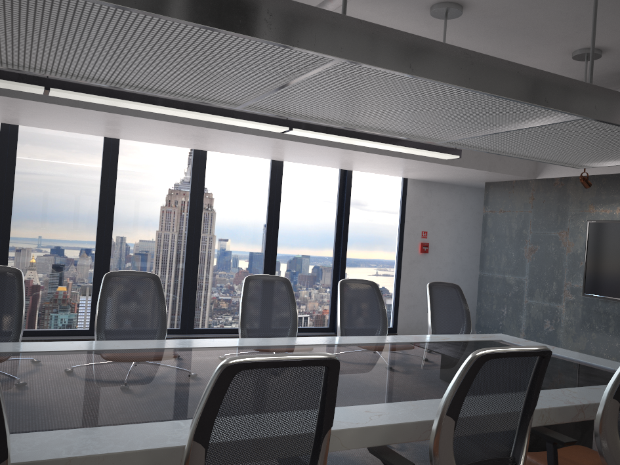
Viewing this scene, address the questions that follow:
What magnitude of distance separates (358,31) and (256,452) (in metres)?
1.78

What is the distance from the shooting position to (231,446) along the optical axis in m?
1.82

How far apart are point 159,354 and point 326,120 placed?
188 cm

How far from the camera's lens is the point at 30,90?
4400 mm

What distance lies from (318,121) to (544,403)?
226 centimetres

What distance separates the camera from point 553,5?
4290mm

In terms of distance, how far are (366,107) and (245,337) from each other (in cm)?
206

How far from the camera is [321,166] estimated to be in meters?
8.80

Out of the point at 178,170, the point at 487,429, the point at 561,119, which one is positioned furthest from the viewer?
the point at 178,170

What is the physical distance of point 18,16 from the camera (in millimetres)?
2372

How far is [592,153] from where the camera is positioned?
4530 mm

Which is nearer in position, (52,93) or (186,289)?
(52,93)

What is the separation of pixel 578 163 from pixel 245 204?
459 centimetres

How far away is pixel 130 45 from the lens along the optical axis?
265 cm

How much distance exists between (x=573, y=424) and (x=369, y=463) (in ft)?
4.57

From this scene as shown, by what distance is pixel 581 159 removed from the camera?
4.81m

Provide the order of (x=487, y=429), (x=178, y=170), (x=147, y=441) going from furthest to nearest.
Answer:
(x=178, y=170) → (x=487, y=429) → (x=147, y=441)

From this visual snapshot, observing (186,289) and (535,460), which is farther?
(186,289)

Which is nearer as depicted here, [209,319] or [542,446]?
[542,446]

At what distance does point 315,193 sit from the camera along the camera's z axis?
877cm

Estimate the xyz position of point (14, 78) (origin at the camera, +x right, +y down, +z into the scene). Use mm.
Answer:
(-2145, -1121, 4255)

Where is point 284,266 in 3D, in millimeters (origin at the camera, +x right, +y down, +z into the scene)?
(-376, 502, 8571)

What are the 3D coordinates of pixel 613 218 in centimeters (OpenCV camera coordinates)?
(370, -18, 704)
